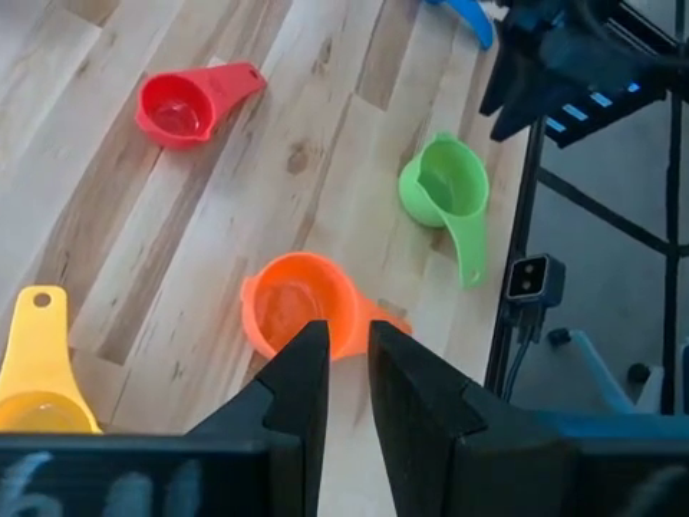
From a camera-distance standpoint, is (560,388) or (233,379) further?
(560,388)

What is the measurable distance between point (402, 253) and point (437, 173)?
91 millimetres

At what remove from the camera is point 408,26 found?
0.54 meters

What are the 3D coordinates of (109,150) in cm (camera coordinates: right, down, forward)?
(-18.9, -8.7, 36.1)

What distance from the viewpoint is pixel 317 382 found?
0.07 meters

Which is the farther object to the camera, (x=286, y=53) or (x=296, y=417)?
(x=286, y=53)

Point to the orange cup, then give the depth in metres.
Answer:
(302, 305), 0.395 metres

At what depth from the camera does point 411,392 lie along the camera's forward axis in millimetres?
76

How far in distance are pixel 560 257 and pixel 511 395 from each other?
1.41 meters

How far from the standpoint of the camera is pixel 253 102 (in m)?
0.43

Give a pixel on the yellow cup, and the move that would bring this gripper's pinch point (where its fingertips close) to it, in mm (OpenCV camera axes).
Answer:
[38,376], offset (-191, 53, 162)

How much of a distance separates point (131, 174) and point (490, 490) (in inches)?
14.83

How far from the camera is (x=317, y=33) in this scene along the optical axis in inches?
18.86

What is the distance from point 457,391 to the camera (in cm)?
7.2

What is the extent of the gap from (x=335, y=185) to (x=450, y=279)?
149 millimetres

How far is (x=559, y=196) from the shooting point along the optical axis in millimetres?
1818

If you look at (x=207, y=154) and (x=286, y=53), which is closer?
(x=207, y=154)

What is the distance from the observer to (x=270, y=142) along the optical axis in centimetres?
42.6

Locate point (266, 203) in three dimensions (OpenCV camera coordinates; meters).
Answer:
(-0.070, -0.049, 0.410)
